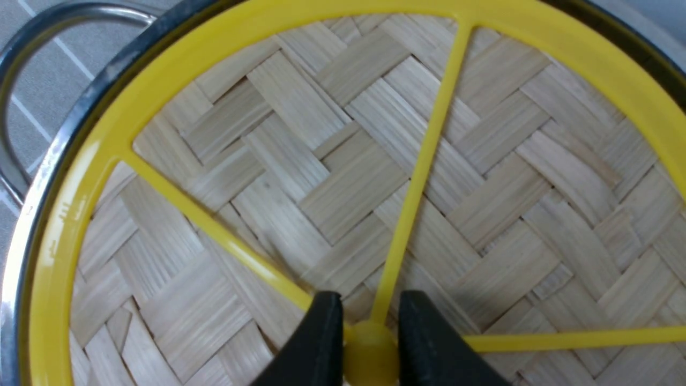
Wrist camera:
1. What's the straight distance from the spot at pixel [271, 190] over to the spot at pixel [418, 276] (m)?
0.048 m
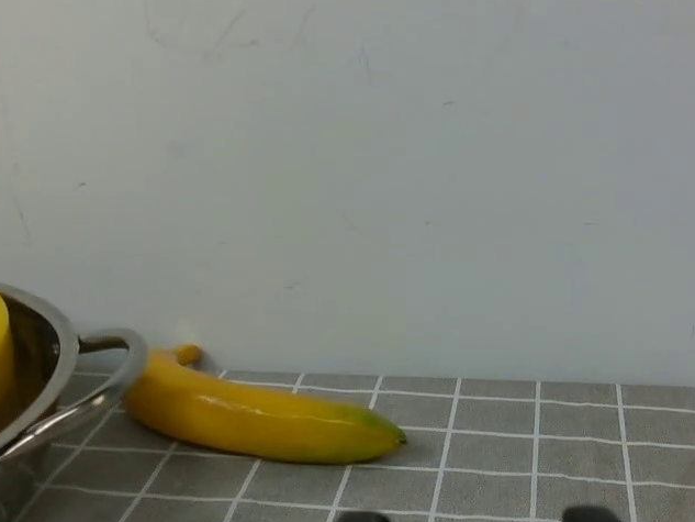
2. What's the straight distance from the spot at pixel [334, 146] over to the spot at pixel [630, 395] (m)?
0.222 m
